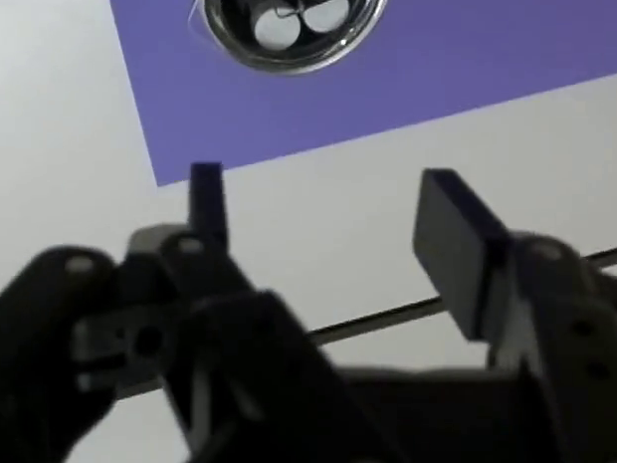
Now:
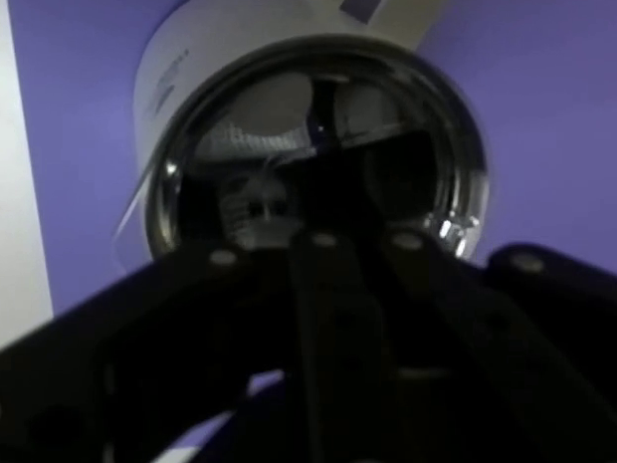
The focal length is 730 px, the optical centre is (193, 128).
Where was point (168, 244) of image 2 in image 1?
[217, 21]
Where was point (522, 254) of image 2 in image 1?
on the gripper
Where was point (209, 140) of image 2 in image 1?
out of view
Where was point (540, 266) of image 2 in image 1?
on the gripper
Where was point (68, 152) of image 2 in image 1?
out of view
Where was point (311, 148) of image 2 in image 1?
out of view
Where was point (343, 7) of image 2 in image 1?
out of view
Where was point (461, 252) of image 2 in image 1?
[382, 4]
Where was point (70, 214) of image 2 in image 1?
[136, 23]
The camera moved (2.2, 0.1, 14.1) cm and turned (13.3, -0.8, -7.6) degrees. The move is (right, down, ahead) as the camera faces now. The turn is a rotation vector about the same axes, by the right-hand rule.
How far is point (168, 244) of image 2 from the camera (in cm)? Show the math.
Same point in image 1: (217, 21)
Lens distortion: small
With the camera's turn undone = (217, 21) rotated by (-13.3, 0.8, 7.6) degrees = (230, 196)
Disparity in x = 230 − 168 = 62 px
Pixels from centre = 230 − 193 = 37 px
Depth = (focal length × move right − pixels from centre × move ahead) ÷ disparity = (730 × 2.2 − 37 × 14.1) ÷ 62 = (1606 − 521.7) ÷ 62 = 1084.3 ÷ 62 = 17.5 cm
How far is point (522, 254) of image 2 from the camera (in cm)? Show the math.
Same point in image 1: it moves with the camera, so can't triangulate
Estimated depth ≈ 12.2 cm
